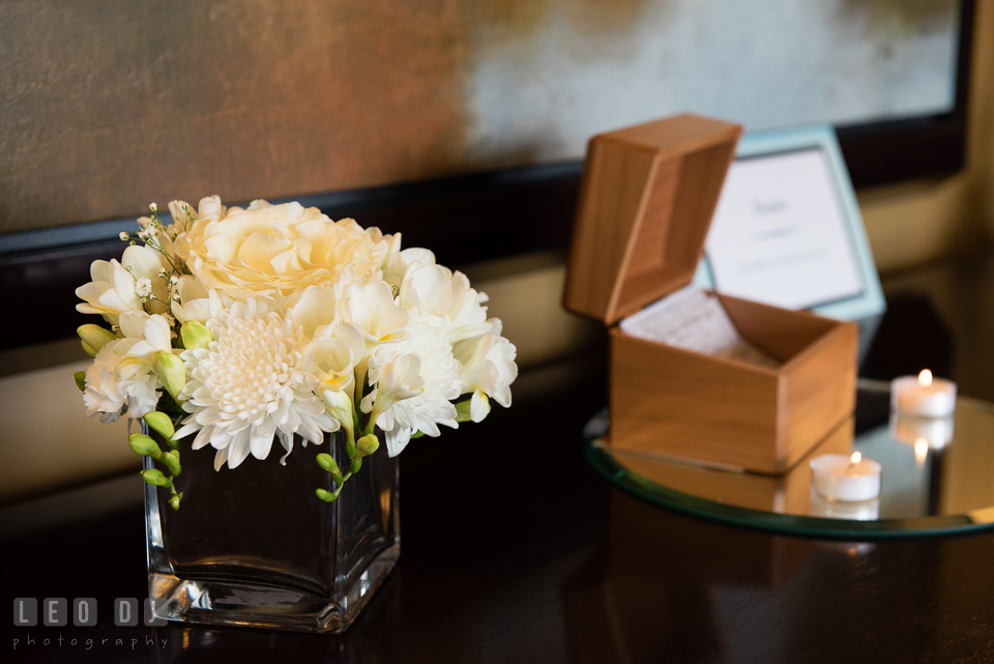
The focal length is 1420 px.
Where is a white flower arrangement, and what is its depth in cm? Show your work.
Location: (284, 339)
Edges: (82, 326), (514, 351)
Size in pixels = √((514 - 82)² + (351 - 326)²) = 433 px
Real size ≈ 18.5 cm
Distance from the camera = focal length · real size / size in pixels = 1420 · 18.5 / 433 = 60.7 cm
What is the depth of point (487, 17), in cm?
89.8
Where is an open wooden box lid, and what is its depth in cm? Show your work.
Location: (645, 212)
Edges: (587, 314), (699, 117)
Size in pixels = √((699 - 587)² + (314 - 117)²) = 227 px
Real size ≈ 13.4 cm
Distance from the camera = focal length · real size / size in pixels = 1420 · 13.4 / 227 = 83.8 cm
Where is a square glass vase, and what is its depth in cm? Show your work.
Location: (271, 539)
Edges: (149, 553), (398, 524)
Size in pixels = √((398 - 149)² + (553 - 524)²) = 251 px
Real size ≈ 11.4 cm
Distance from the camera = focal length · real size / size in pixels = 1420 · 11.4 / 251 = 64.5 cm
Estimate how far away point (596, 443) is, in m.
0.83
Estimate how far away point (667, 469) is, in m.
0.80
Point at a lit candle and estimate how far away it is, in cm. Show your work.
Location: (923, 396)
Edges: (890, 392), (955, 399)
Size in pixels = √((955 - 890)² + (399 - 392)²) = 65 px
Real size ≈ 4.0 cm
Distance from the camera = focal length · real size / size in pixels = 1420 · 4.0 / 65 = 87.4 cm
